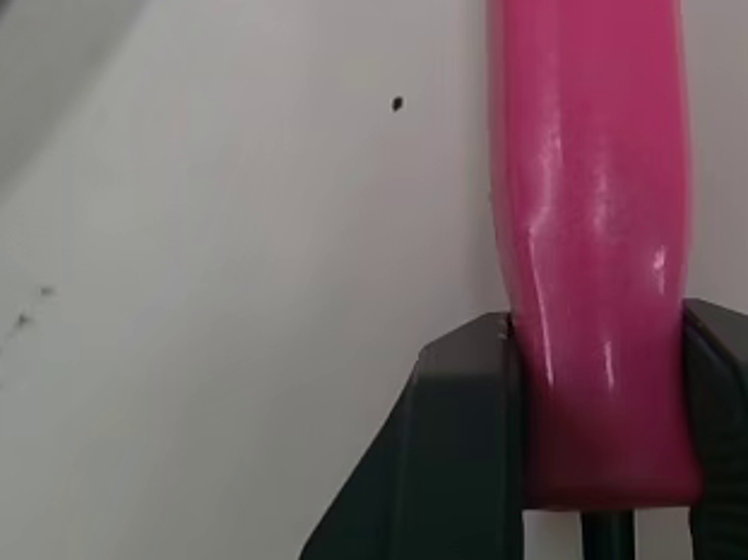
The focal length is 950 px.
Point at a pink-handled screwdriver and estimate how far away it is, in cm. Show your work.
Pixel: (583, 30)
Endpoints: (502, 274), (680, 267)
Span in the image = sqrt((680 - 502)**2 + (274 - 267)**2) = 178 px
Physical span ~ 1.8 cm
Distance = focal length * physical span / span in the image = 950 * 1.8 / 178 = 9.6 cm
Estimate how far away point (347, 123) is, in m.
0.123
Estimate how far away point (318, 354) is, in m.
0.113
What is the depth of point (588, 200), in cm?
9.2
